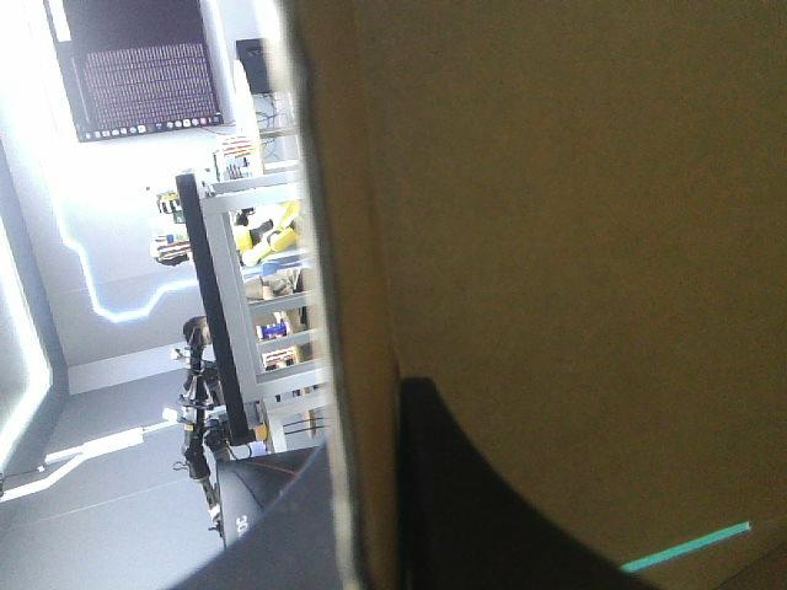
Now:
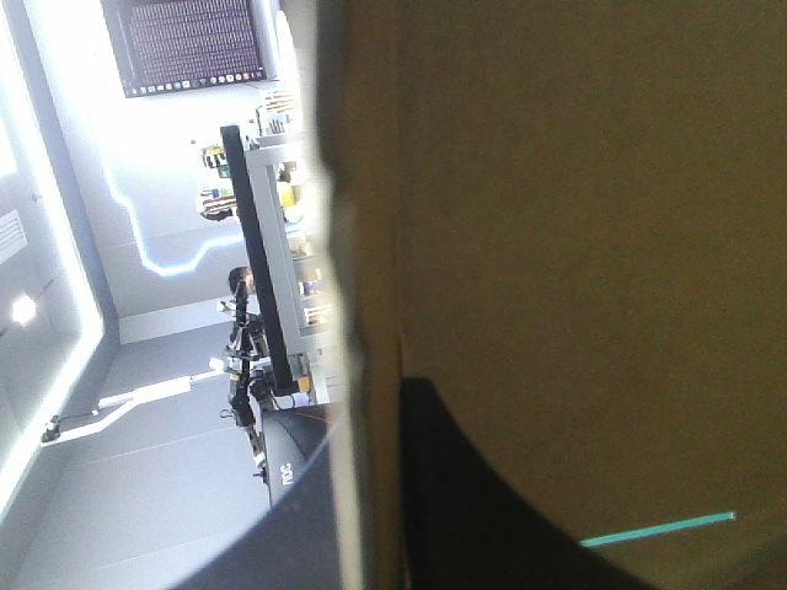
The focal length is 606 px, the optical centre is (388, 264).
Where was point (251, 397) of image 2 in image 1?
[206, 448]
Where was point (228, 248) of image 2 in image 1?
[182, 294]
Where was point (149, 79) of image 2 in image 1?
[103, 123]
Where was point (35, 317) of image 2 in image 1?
out of view
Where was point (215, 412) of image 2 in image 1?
[168, 464]
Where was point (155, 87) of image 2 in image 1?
[110, 132]
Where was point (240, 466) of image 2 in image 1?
[194, 521]
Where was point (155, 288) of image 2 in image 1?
[106, 335]
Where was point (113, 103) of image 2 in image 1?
[66, 148]
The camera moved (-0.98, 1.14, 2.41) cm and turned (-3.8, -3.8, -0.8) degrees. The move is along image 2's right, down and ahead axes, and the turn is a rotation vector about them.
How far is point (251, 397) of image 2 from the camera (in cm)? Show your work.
Same point in image 1: (206, 448)
Lens distortion: small
Without the rotation = (206, 448) rotated by (3.8, 3.8, 0.8) degrees = (250, 400)
Disparity in y = 400 - 397 = 3 px, too small to triangulate
Estimated depth ~ 178.1 cm
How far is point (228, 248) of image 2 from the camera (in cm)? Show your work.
Same point in image 1: (182, 294)
Lens distortion: small
Without the rotation = (182, 294) rotated by (3.8, 3.8, 0.8) degrees = (226, 251)
Disparity in y = 251 - 248 = 3 px, too small to triangulate
Estimated depth ~ 445.2 cm
